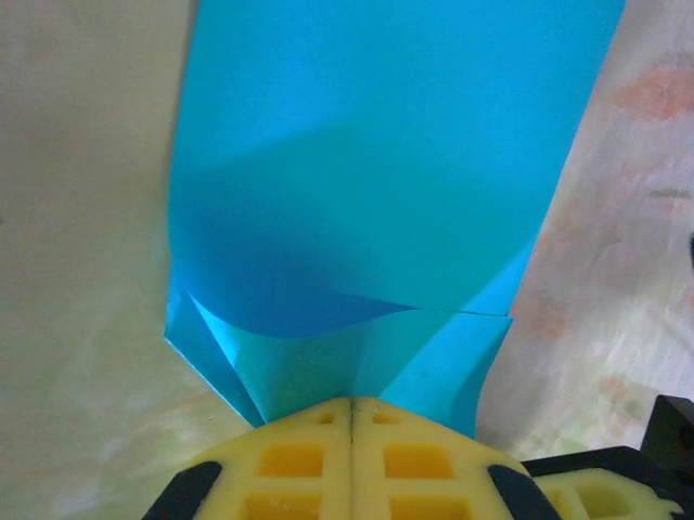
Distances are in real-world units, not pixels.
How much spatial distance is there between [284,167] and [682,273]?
12.48 inches

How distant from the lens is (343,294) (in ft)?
0.272

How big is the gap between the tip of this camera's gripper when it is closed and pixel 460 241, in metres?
0.044

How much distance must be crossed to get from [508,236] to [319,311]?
0.213ft

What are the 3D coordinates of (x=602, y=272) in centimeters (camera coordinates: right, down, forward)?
(10.7, 0.5, 17.8)

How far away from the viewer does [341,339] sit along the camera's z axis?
85 millimetres

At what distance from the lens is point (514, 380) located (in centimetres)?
14.8

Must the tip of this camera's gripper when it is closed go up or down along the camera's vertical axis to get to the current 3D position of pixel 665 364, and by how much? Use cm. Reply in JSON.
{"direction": "down", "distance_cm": 5.1}

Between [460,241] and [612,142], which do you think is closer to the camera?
[460,241]

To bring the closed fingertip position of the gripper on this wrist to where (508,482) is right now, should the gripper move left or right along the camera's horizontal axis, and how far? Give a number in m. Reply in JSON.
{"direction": "right", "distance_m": 0.021}

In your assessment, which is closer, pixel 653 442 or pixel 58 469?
pixel 58 469

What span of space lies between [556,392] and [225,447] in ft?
0.517

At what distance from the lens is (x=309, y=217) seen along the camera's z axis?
0.073 metres

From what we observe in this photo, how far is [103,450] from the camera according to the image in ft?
0.201

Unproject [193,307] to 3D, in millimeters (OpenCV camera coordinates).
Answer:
(-23, 7, 64)

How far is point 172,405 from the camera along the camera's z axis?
67 millimetres

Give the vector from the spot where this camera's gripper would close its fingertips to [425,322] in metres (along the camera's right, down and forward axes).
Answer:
(0.018, -0.015, 0.007)

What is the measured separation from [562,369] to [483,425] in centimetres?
5.8

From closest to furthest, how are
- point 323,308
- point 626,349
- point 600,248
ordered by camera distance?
point 323,308 → point 600,248 → point 626,349

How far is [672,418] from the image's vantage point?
0.126 meters

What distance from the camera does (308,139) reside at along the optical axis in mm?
69

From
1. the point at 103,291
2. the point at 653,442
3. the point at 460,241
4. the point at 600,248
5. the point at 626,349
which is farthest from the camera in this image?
the point at 626,349

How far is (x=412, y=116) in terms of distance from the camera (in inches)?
3.25

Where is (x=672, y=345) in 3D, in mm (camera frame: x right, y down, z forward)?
(251, 66, 325)

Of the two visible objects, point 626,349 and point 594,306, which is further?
point 626,349

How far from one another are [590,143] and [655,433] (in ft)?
0.310

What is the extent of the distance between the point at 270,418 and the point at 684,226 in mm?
278
